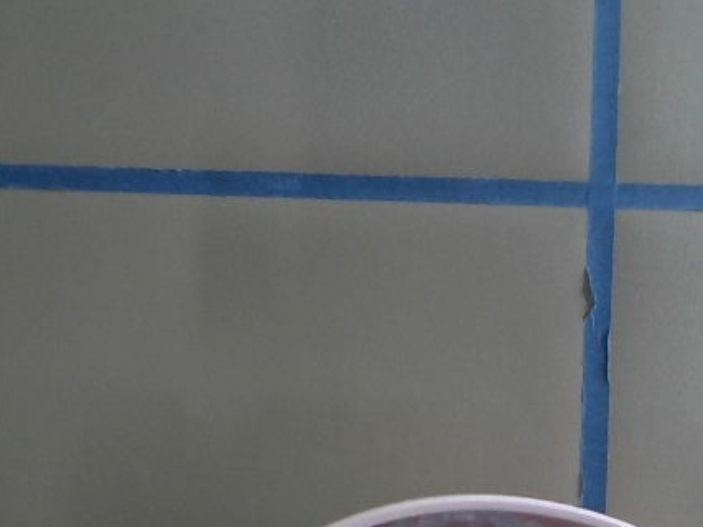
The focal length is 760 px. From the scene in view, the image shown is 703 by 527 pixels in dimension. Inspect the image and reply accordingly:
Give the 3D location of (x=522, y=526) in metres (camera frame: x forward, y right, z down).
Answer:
(0.236, 0.054, 0.083)

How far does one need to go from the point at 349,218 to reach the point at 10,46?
0.153 m

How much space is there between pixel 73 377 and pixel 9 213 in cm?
7.0

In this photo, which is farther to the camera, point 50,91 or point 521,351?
point 50,91

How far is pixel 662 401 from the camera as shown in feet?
0.929

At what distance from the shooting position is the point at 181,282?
29.9 centimetres

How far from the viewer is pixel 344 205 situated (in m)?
0.298

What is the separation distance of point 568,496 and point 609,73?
16.3cm

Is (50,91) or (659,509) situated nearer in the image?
(659,509)

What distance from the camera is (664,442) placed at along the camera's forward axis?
0.925 feet

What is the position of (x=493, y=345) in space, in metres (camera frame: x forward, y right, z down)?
(0.289, 0.054, 0.031)

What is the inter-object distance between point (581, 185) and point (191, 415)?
0.574 feet

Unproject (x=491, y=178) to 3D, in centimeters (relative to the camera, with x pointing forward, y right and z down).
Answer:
(29.5, 5.4, -3.3)

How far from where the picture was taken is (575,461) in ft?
0.928

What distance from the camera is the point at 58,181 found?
30.6cm

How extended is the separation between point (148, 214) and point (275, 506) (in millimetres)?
124

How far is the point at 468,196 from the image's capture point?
0.295 metres

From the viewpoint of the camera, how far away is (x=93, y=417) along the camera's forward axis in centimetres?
29.6

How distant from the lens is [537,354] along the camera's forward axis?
28.8 centimetres

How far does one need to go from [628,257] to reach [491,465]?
0.311 ft
